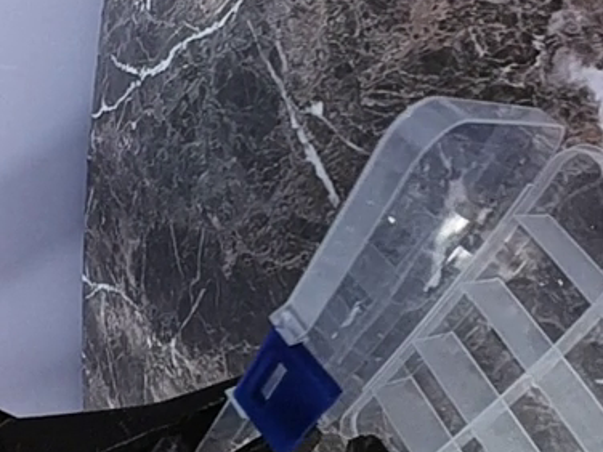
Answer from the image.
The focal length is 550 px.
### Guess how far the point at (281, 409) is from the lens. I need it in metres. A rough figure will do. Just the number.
0.11

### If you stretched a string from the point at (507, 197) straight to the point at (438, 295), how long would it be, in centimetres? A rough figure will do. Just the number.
4

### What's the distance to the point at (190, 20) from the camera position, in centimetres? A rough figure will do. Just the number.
32

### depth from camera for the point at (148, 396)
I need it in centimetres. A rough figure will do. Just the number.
38

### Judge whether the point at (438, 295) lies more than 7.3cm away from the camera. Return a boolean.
True

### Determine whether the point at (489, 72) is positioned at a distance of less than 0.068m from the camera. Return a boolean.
False

